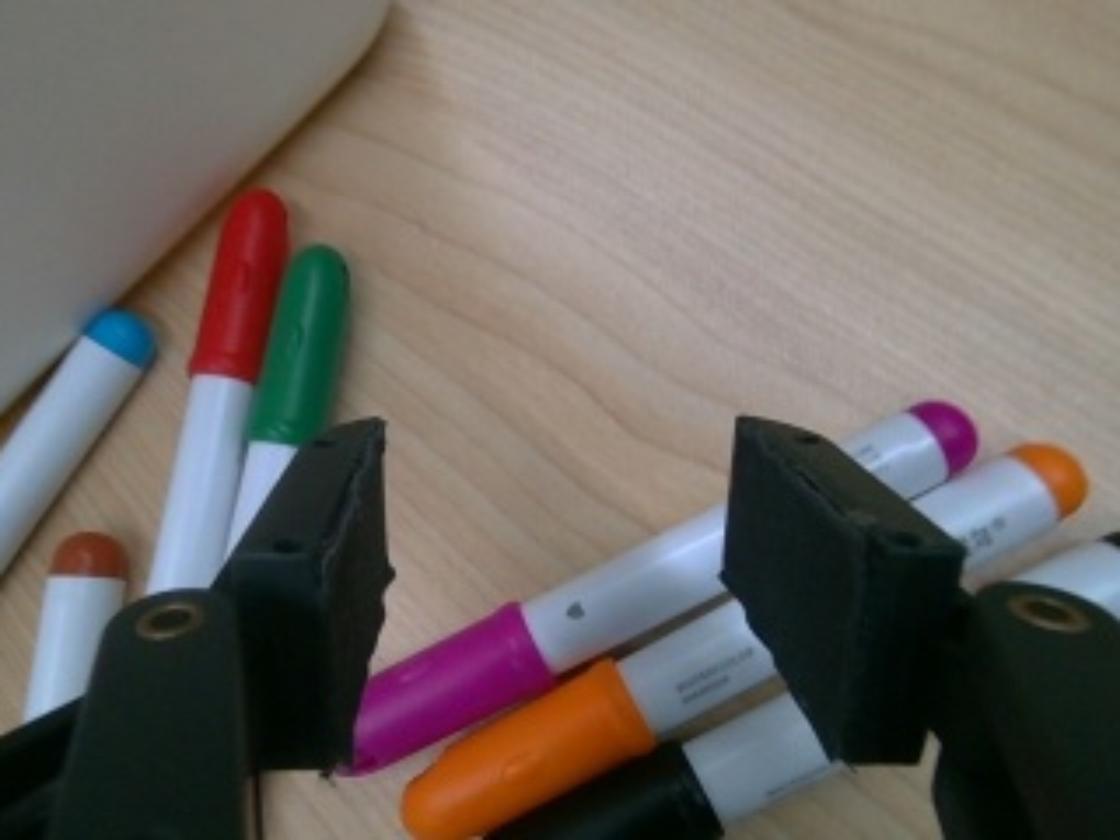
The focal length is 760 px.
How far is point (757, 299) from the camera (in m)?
0.163
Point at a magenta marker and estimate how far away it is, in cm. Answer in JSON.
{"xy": [495, 663], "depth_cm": 14.0}
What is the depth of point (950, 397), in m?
0.151
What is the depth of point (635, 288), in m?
0.168
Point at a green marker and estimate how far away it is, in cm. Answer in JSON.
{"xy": [295, 386], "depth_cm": 16.1}
